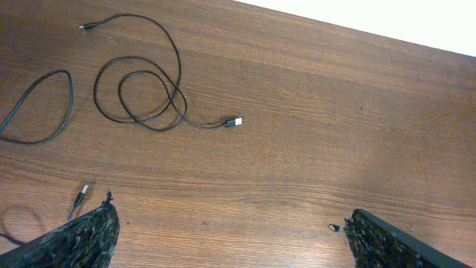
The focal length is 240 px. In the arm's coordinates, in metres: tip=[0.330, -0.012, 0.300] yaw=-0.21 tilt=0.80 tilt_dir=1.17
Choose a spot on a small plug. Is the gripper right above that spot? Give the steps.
Small plug: at (232, 123)
Going straight down, the gripper lands at: (200, 216)
Error right in the picture ≈ 0.047 m
Error up in the picture ≈ 0.159 m
Picture right, in the arm's axes = (cos(yaw), sin(yaw)) = (cos(-0.21), sin(-0.21)) = (0.978, -0.208)
Picture up, in the arm's axes = (-sin(yaw), cos(yaw)) = (0.208, 0.978)
Move = error right × picture right + error up × picture up = 0.047 × (0.978, -0.208) + 0.159 × (0.208, 0.978) = (0.079, 0.146) m
New position = tip + move = (0.330, -0.012) + (0.079, 0.146) = (0.409, 0.134) m
Length of the move = √(0.079² + 0.146²) = 0.166 m
Lined up (within 0.02 m)? 0.166 ≥ 0.02, so no
